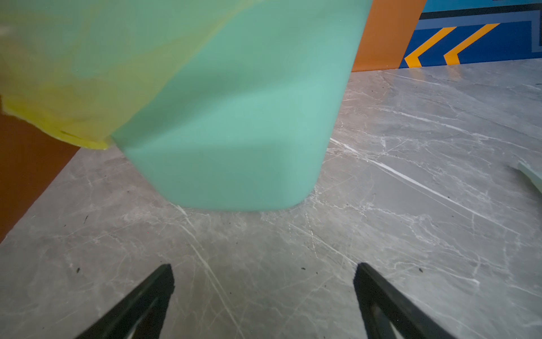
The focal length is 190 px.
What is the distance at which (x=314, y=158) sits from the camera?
14.7cm

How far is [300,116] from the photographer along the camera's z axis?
0.107 m

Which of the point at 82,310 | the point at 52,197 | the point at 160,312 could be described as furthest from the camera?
the point at 52,197

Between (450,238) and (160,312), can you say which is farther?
(450,238)

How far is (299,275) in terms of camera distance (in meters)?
0.158

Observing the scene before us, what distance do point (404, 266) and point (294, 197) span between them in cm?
10.5

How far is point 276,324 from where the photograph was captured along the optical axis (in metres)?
0.139

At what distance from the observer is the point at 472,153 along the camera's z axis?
231 millimetres

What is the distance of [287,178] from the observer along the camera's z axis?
0.150m

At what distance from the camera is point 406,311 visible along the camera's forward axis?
67 mm

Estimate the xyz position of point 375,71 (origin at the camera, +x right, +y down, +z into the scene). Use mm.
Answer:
(223, -179, 383)

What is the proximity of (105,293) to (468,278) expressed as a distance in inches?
11.59

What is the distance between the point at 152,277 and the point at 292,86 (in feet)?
0.341

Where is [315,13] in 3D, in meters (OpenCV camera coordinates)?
(0.020, -0.057, 0.076)

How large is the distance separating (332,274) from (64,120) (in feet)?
0.641

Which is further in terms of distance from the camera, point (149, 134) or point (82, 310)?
point (82, 310)

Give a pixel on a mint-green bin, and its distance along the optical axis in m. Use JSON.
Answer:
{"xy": [234, 131], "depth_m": 0.111}

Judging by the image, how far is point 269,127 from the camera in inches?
4.26
